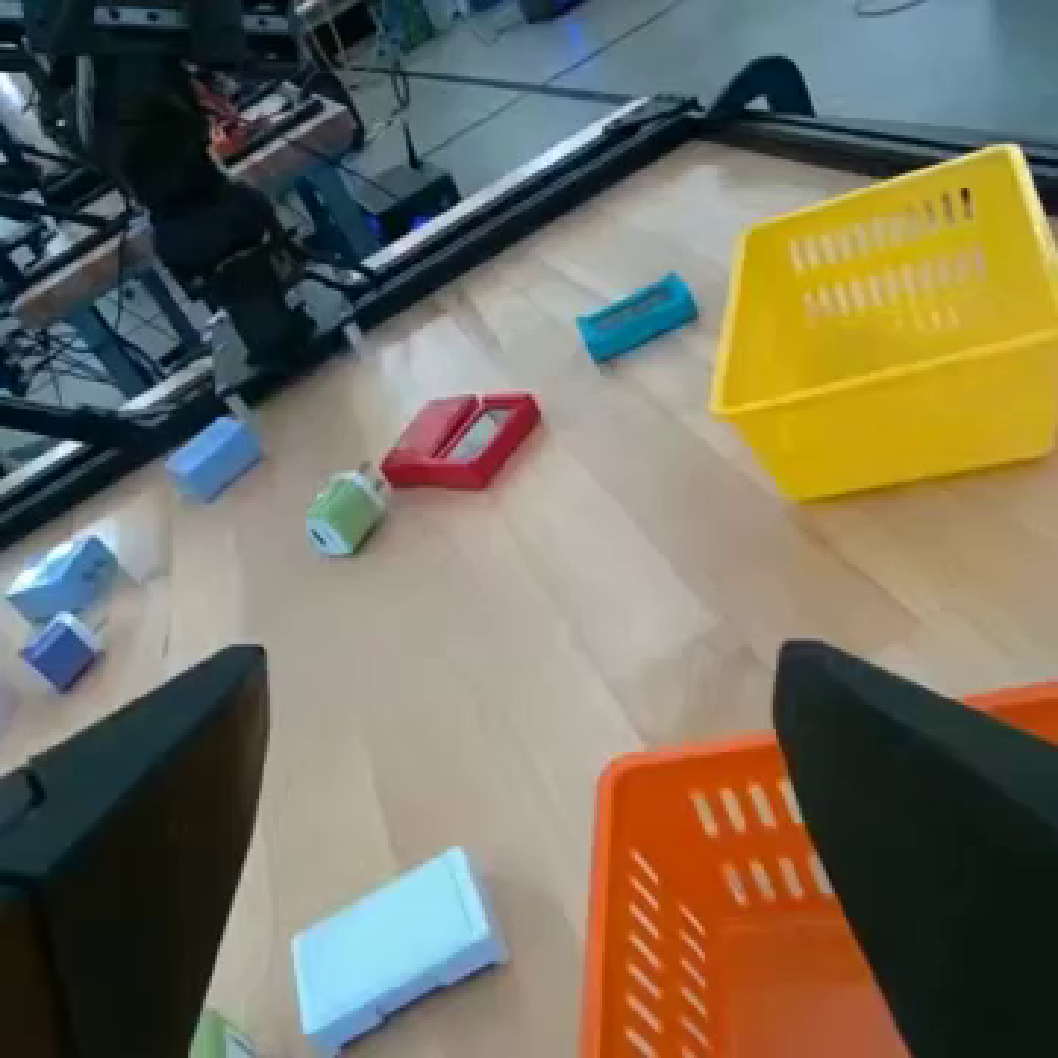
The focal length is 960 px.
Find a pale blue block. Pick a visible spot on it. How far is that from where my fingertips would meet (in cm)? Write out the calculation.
Where the fingertips would meet: pixel (536, 686), depth ~ 10.9 cm
Pale blue block: pixel (409, 938), depth ~ 27.6 cm
Ahead = object depth - fingertip depth = 27.6 - 10.9 = 16.7 cm
Right of the fingertips ~ -2.0 cm
Down from the fingertips ~ 10.2 cm
Straight-line distance = sqrt(ahead**2 + right**2 + down**2) = sqrt(16.7**2 + (-2.0)**2 + 10.2**2) = 19.7 cm
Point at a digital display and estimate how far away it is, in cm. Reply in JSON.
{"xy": [483, 430], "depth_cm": 50.7}
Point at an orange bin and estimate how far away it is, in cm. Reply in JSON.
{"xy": [724, 959], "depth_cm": 24.4}
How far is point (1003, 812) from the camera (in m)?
0.069
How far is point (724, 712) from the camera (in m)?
0.308
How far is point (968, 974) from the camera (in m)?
0.074
